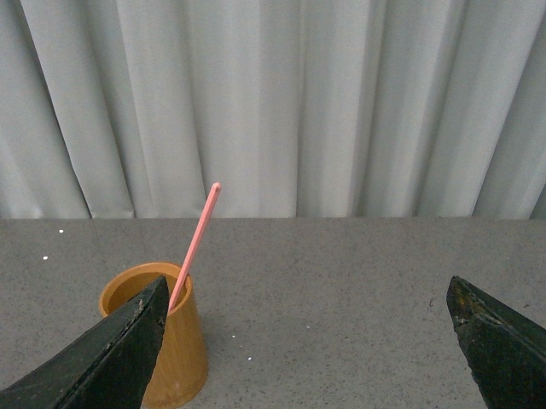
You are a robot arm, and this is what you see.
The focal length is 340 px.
(1) How far from the camera would you say the spot at pixel (368, 61) is? Tell me briefly.
Solution: About 52.5 cm from the camera.
(2) Estimate the distance between the camera and the spot at pixel (45, 200). Tell me briefly.
Solution: Maybe 63.3 cm.
(3) Figure out whether the spot at pixel (428, 79) or the spot at pixel (90, 366) is nearer the camera. Answer in a sentence.
Solution: The spot at pixel (90, 366) is the nearer one.
(4) Estimate how far from the lens the spot at pixel (252, 270) is. Tell me briefly.
Solution: Approximately 52.5 cm.
(5) Find the depth of the spot at pixel (440, 60). Answer in a sentence.
Solution: I'd say 52.5 cm.
